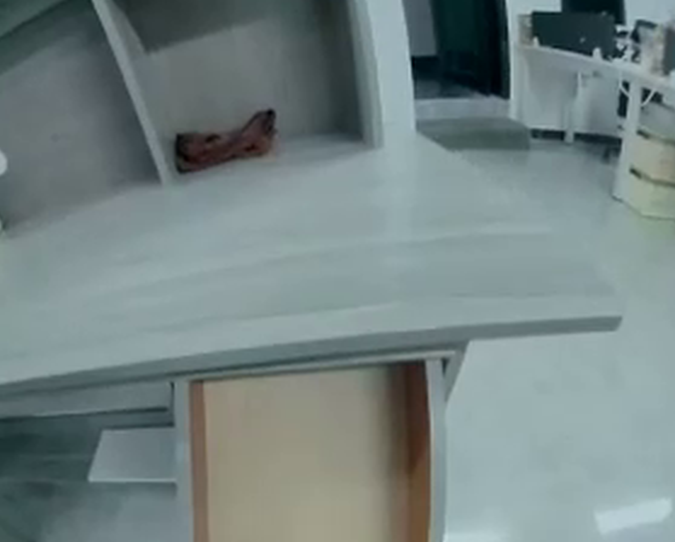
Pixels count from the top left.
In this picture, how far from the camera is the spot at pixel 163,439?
0.556 metres

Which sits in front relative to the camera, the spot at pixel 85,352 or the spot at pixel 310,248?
the spot at pixel 85,352

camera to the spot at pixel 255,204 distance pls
0.336 metres

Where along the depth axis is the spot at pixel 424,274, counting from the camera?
0.227 metres

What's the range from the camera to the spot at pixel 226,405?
0.280 metres

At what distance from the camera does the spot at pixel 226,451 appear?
0.267 metres

